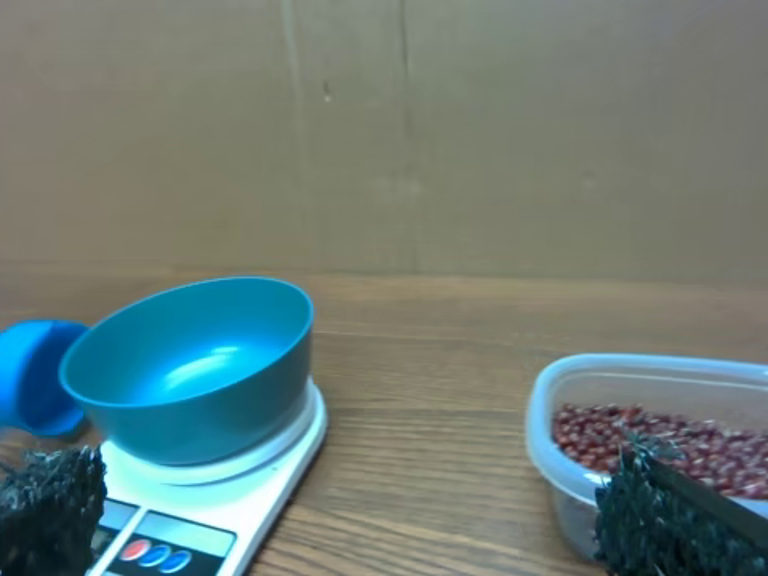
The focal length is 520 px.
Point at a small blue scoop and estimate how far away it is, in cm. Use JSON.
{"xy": [24, 402], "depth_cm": 38.9}
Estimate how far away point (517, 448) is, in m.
0.360
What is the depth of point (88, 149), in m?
0.756
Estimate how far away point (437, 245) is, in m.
0.634
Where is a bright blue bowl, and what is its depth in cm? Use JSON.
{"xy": [184, 370], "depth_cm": 41.7}
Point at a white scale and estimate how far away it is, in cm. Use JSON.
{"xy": [189, 519], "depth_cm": 30.6}
